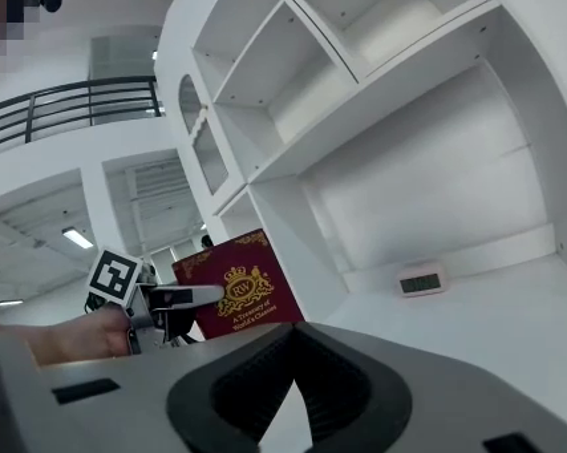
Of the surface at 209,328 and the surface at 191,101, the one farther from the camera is the surface at 191,101.
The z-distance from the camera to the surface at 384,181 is five hundred eighty-four millimetres.
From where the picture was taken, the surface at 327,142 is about five hundred twenty-nine millimetres away.
